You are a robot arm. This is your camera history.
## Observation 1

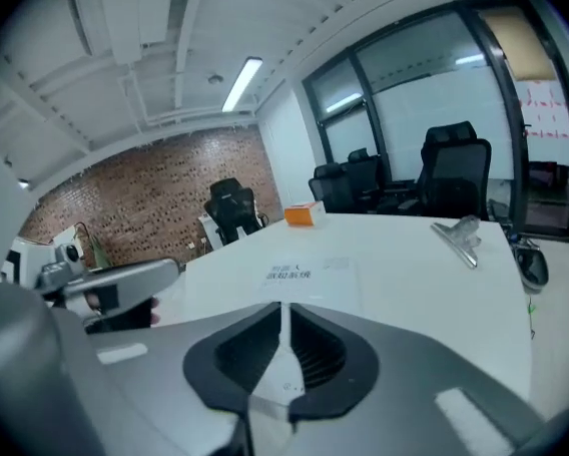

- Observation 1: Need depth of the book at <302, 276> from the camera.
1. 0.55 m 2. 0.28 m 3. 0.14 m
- 2. 0.28 m
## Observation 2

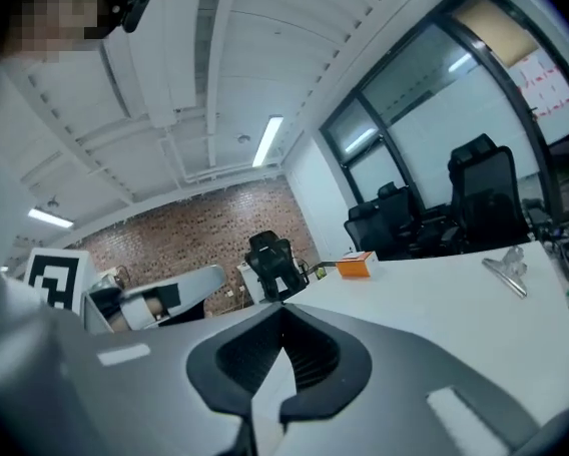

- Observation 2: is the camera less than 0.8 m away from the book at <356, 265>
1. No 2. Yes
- 2. Yes
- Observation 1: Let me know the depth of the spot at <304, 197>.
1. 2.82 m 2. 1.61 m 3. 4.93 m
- 1. 2.82 m
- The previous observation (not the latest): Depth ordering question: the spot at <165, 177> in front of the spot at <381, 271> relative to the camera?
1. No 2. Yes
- 1. No
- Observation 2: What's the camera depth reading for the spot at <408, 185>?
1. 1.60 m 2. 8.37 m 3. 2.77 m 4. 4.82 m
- 1. 1.60 m
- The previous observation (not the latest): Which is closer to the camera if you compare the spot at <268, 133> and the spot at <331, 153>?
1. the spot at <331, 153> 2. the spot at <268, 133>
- 1. the spot at <331, 153>
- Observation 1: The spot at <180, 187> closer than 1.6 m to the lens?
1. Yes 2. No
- 2. No
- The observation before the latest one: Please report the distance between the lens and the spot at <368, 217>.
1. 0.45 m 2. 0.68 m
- 1. 0.45 m
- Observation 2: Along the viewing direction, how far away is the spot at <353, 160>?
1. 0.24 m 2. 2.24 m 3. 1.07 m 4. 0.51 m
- 2. 2.24 m
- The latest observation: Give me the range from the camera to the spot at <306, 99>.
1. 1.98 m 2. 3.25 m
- 1. 1.98 m
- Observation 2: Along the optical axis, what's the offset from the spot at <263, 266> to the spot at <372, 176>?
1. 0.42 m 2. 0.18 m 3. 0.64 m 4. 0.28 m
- 1. 0.42 m
